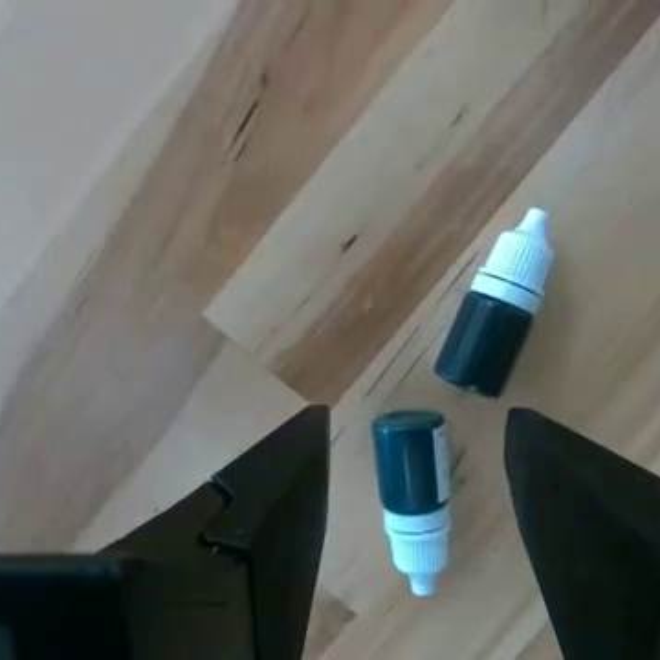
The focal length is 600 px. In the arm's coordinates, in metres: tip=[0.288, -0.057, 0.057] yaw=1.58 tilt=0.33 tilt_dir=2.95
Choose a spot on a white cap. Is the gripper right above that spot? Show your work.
White cap: at (418, 538)
Going straight down, the gripper lands at: (397, 400)
Error right in the image ≈ 0.005 m
Error up in the image ≈ -0.034 m
Image right, in the arm's axes = (cos(yaw), sin(yaw)) = (cos(1.58), sin(1.58)) = (-0.009, 1.000)
Image up, in the arm's axes = (-sin(yaw), cos(yaw)) = (-1.000, -0.009)
Move = error right * image right + error up * image up = 0.005 * (-0.009, 1.000) + (-0.034) * (-1.000, -0.009) = (0.034, 0.005) m
Goal = tip + move = (0.288, -0.057) + (0.034, 0.005) = (0.322, -0.052) m
Distance to move = sqrt(0.034^2 + 0.005^2) = 0.034 m
Lined up (within 0.02 m)? 0.034 >= 0.02, so no
